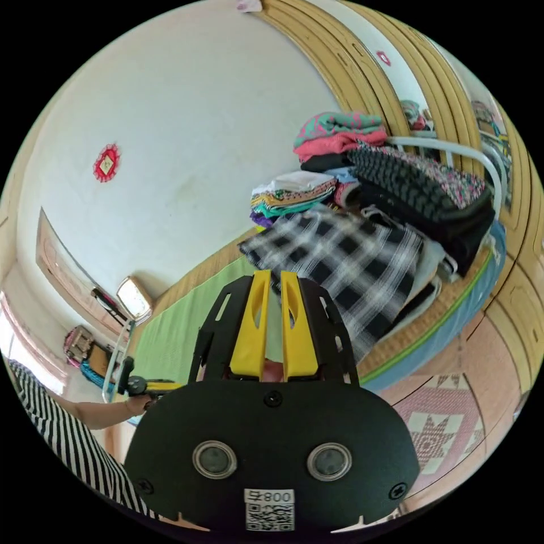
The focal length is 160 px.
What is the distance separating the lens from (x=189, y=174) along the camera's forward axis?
71.3cm

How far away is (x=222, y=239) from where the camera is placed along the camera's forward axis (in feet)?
3.283

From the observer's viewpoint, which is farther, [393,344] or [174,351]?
[174,351]

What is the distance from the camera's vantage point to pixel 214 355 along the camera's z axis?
0.063 m

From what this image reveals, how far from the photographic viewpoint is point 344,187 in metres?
0.536

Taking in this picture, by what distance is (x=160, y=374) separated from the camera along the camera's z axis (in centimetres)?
53.2

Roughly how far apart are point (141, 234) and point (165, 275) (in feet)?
1.161

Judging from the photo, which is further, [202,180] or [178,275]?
[178,275]

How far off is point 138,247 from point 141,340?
656 mm

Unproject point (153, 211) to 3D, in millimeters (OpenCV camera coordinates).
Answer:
(-723, -403, 776)

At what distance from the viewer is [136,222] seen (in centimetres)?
77.3

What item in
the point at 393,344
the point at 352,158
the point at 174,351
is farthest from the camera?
the point at 174,351

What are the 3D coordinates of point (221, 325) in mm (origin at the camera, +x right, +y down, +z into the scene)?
(-25, 25, 76)

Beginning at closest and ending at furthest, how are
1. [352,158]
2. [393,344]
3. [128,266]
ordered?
[393,344] → [352,158] → [128,266]

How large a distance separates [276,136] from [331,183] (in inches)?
18.42

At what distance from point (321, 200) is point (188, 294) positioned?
2.821ft

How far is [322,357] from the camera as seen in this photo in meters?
0.063

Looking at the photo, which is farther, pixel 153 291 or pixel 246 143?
pixel 153 291

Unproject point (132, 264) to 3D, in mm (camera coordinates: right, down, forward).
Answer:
(-1041, -94, 922)

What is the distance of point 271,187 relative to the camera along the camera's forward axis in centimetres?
57.6

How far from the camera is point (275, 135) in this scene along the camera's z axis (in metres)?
0.674

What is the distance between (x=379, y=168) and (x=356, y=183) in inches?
9.00

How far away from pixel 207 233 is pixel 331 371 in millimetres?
1040
